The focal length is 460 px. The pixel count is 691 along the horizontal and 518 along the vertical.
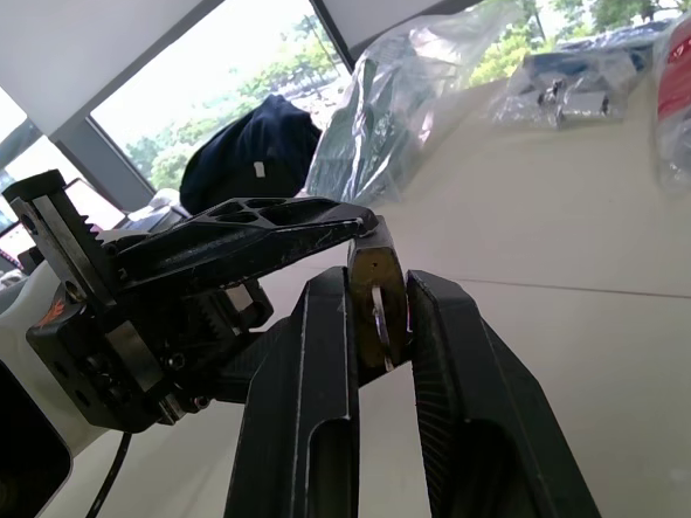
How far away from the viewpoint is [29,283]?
0.147 m

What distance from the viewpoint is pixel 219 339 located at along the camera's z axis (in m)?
0.141

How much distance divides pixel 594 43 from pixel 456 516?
20.37 inches

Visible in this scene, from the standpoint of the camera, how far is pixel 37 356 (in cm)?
12.3

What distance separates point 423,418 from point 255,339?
8.7cm

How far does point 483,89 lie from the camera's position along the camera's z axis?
22.59 inches

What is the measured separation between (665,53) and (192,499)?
1.658ft

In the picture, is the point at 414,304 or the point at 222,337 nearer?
the point at 414,304

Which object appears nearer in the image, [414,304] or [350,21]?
[414,304]

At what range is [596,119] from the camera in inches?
15.95

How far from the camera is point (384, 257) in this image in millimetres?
91

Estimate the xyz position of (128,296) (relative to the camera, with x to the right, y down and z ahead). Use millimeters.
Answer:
(-57, 10, 119)

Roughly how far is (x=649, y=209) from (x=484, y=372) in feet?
0.961

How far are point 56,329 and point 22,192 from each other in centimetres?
3.5

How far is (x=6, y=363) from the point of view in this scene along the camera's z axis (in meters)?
0.123

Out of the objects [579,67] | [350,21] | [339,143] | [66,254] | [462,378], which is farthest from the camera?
[350,21]

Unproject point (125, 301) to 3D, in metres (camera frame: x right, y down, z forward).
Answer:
(-0.057, 0.011, 0.119)

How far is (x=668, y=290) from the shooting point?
24.7cm

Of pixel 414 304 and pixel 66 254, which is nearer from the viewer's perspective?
pixel 414 304

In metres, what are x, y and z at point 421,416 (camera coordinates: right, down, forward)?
(0.012, 0.025, 0.073)

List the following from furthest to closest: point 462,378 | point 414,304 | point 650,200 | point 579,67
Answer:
point 579,67
point 650,200
point 414,304
point 462,378

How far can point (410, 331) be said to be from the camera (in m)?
0.090

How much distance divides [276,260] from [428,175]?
0.422 metres
